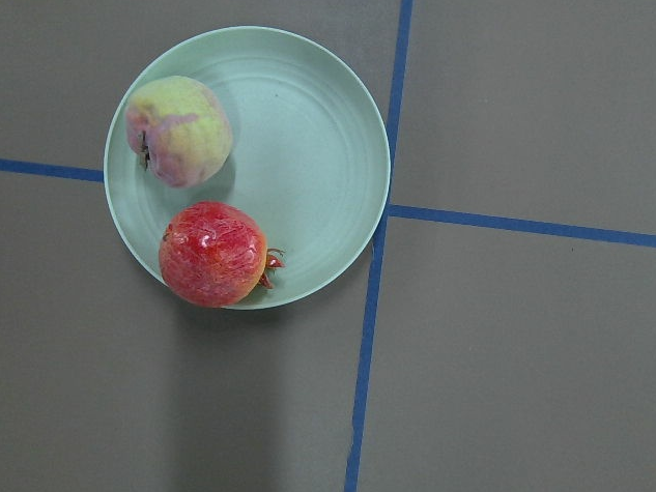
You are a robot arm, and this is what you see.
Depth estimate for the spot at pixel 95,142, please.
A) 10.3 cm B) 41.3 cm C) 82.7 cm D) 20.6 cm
B
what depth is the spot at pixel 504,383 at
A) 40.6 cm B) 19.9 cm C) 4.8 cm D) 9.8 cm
A
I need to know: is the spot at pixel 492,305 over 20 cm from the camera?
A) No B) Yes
B
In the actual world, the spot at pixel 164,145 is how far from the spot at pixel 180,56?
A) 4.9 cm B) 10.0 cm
B
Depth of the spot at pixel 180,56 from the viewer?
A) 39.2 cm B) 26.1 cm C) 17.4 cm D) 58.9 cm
A
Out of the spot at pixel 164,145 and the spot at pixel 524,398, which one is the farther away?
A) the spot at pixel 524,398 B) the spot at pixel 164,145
A
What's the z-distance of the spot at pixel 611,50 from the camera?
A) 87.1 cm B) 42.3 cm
B
